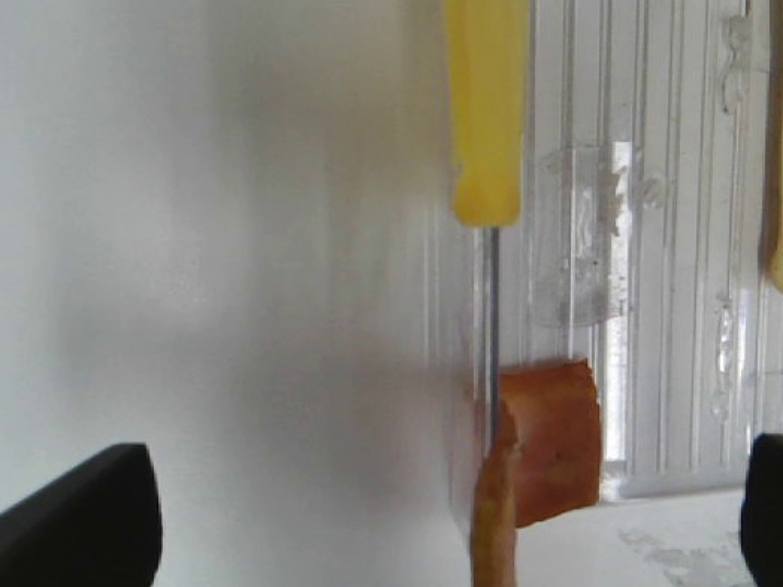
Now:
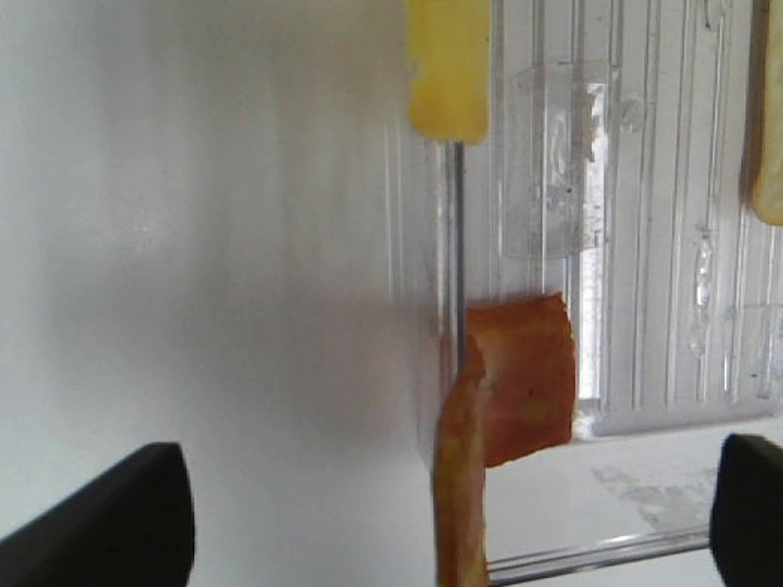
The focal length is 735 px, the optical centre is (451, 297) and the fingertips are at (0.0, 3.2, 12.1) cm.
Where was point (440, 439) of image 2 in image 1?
[477, 500]
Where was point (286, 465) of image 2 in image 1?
[321, 522]
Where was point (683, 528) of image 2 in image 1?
out of view
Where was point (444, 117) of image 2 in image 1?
[483, 207]
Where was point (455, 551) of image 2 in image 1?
out of view
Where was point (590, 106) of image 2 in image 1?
[615, 185]
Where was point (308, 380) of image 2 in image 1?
[346, 440]
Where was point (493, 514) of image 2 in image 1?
[523, 574]
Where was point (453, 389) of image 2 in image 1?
[488, 451]
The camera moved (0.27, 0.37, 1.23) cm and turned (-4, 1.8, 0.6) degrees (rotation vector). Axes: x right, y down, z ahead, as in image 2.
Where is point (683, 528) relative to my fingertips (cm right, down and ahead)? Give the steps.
Match in image 1: out of view, so can't triangulate
Depth by eye: about 17.7 cm
Right of the camera = (x - centre x) * depth / focal length = (683 - 451) * 17.7 / 735 = 5.6 cm
Down from the camera = (y - centre y) * depth / focal length = (528 - 297) * 17.7 / 735 = 5.6 cm
From the fingertips = (right, down, depth) - fingertips = (5.6, 5.6, 17.7) - (0.0, 3.2, 12.1) = (5.6, 2.4, 5.6) cm
Is that point where the fingertips would close? no
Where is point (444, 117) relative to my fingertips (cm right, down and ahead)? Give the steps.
Match in image 1: (483, 207)
Lens distortion: small
Without the rotation = (483, 207) rotated by (4, -1.8, -0.6) degrees = (459, 154)
Disparity in y = 154 - 117 = 37 px
Pixels from centre = 154 - 297 = -143 px
Depth = (focal length * move down - pixels from centre * move ahead) / disparity = (735 * 0.37 - (-143) * 1.23) / 37 = (271.95 - (-175.89)) / 37 = 447.84 / 37 = 12.1 cm
Right of the camera = (x - centre x) * depth / focal length = (444 - 451) * 12.1 / 735 = -0.1 cm
Down from the camera = (y - centre y) * depth / focal length = (117 - 297) * 12.1 / 735 = -3.0 cm
From the fingertips = (right, down, depth) - fingertips = (-0.1, -3.0, 12.1) - (0.0, 3.2, 12.1) = (-0.1, -6.2, 0.0) cm
Is that point where the fingertips would close? no
